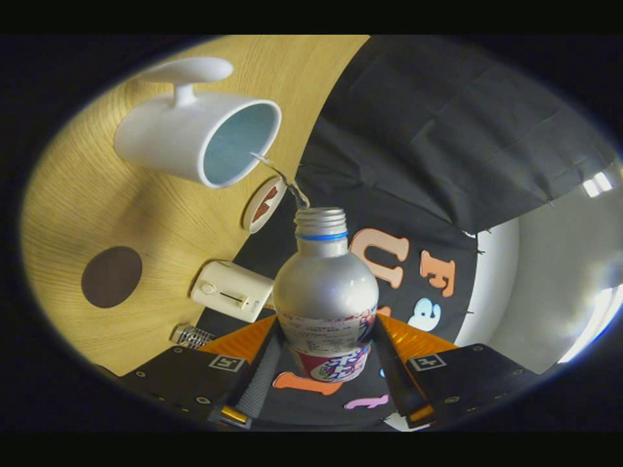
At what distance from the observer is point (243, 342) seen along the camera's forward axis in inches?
3.86

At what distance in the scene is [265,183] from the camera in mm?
520

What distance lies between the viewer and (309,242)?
0.108 m

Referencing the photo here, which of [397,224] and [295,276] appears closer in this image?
[295,276]

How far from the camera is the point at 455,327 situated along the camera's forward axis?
0.857 meters

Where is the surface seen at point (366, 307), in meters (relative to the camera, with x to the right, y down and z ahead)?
(0.029, 0.045, 0.105)

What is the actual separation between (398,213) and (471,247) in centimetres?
57.4

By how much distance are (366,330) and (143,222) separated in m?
0.237

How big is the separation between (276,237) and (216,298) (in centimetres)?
39.8

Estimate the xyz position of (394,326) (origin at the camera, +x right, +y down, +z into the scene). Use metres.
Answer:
(0.049, 0.063, 0.108)

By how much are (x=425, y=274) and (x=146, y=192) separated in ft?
3.502

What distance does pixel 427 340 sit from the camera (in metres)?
0.087

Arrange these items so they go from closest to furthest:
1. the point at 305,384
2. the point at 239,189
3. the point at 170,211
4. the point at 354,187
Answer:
the point at 170,211
the point at 239,189
the point at 305,384
the point at 354,187

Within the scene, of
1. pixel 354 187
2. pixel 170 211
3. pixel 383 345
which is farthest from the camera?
pixel 354 187

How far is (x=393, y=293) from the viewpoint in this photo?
33.89 inches

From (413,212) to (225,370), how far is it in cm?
106.9

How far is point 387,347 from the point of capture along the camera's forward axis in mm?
93

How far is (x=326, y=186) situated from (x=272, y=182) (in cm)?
45.4

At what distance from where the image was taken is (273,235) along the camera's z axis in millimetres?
771

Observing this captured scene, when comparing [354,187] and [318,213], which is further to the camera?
[354,187]

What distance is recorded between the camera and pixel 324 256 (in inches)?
4.29

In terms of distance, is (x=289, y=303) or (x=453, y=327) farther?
(x=453, y=327)

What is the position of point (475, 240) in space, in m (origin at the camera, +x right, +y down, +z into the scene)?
(1.001, 0.040, 1.024)
